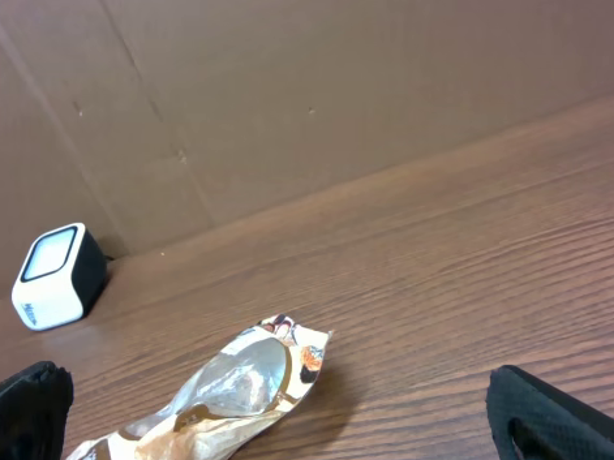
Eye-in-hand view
[request] Please find the distance between the packet @ (254,381) and the gripper's fingertips.
[reply] 19.1 cm
